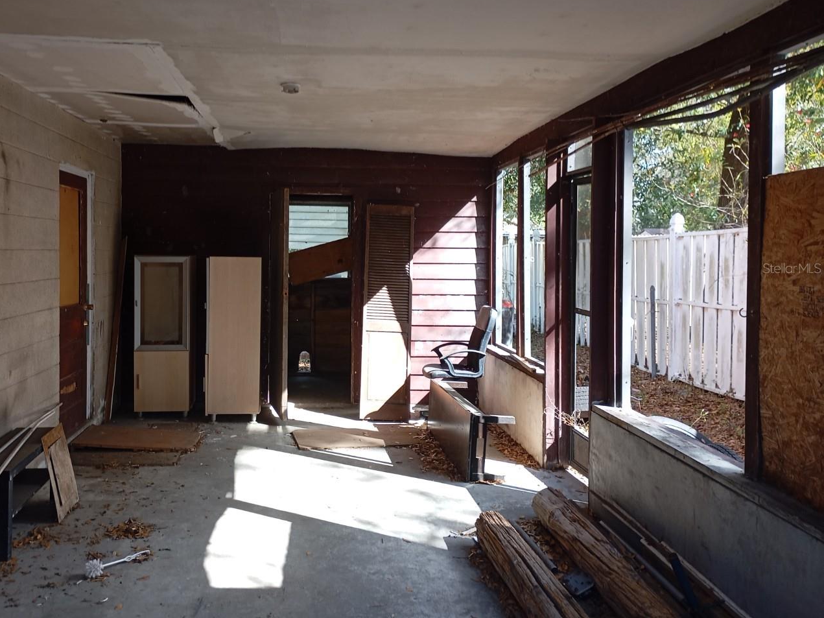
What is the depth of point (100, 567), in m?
3.582
